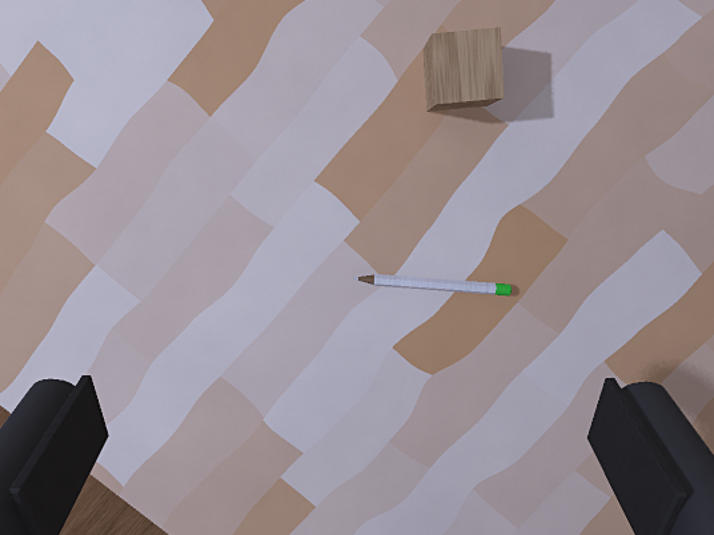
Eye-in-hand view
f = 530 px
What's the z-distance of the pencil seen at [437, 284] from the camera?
About 12.9 inches

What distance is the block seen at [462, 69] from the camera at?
About 10.9 inches

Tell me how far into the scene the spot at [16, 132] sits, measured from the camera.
About 12.4 inches

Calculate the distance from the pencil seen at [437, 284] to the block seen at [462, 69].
About 4.9 inches

